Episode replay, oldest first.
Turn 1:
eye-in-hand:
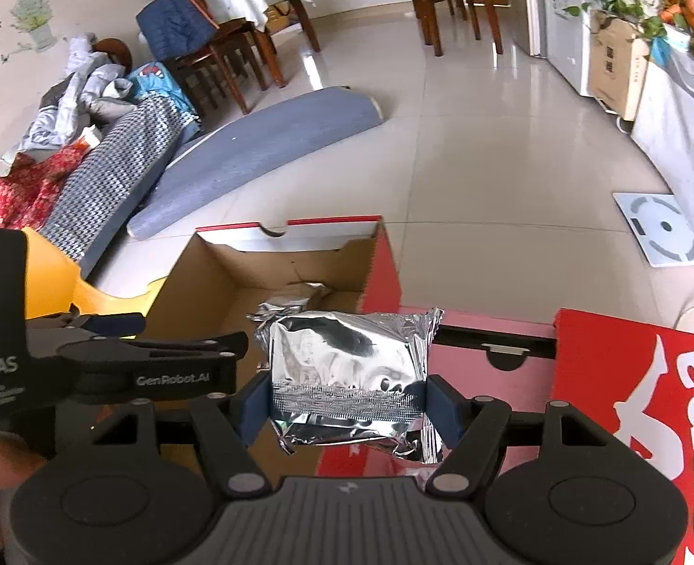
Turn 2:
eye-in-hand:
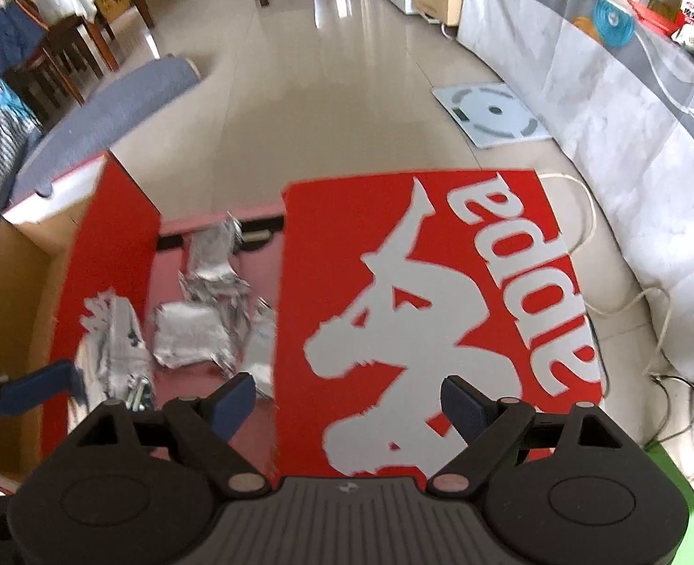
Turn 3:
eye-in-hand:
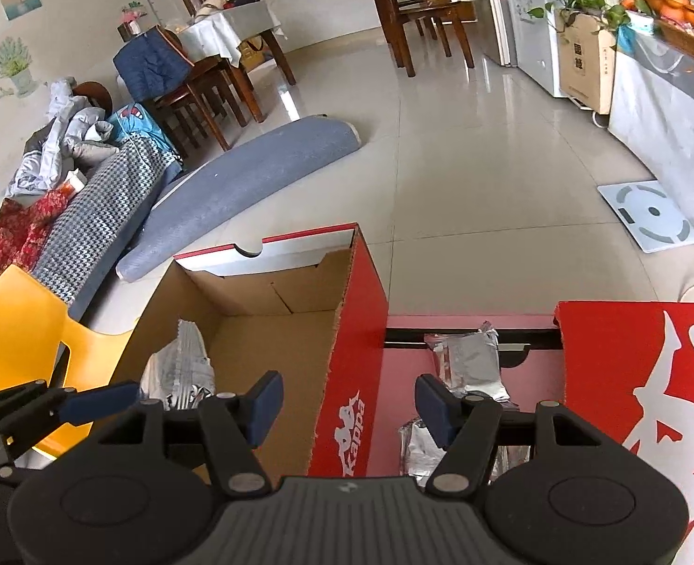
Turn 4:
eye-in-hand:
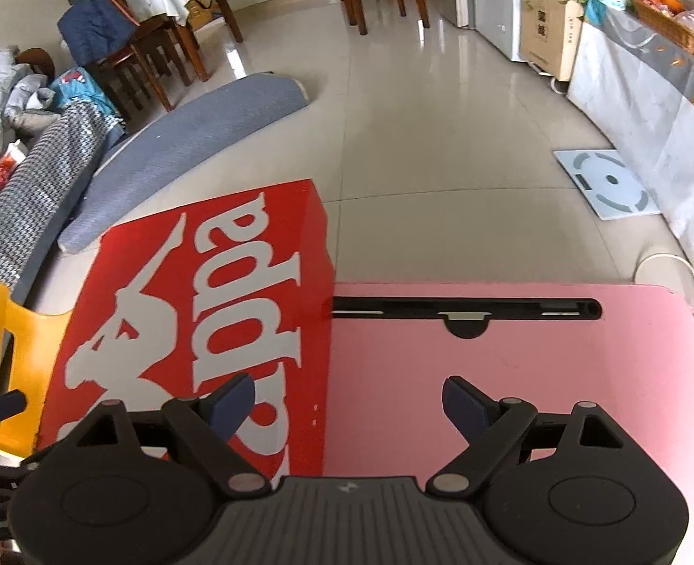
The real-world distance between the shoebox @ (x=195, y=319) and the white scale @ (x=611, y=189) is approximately 93.3 centimeters.
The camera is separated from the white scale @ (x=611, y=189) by 67.3 centimeters.
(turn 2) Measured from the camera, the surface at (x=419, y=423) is 20.8 centimeters away.
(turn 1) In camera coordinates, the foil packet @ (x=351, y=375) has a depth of 12.6 centimeters.
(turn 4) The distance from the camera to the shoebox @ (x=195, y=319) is 21.6 centimeters.
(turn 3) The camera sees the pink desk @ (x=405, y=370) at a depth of 32.7 centimeters.
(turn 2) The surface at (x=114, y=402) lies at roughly 7.7 centimeters from the camera.
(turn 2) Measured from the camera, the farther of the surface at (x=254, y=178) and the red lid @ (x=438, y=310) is the surface at (x=254, y=178).
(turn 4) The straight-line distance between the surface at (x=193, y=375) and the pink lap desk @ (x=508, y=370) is 24.8 centimeters.
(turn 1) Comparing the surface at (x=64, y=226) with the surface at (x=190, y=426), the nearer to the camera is the surface at (x=190, y=426).
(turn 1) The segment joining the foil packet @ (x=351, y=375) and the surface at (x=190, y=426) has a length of 6.5 centimeters.
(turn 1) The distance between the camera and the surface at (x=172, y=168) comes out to 134.5 centimeters.
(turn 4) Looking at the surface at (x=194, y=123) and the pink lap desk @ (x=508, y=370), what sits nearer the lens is the pink lap desk @ (x=508, y=370).
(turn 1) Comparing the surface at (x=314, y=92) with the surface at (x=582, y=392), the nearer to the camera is the surface at (x=582, y=392).
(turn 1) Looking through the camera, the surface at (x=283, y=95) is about 169.4 centimeters away.
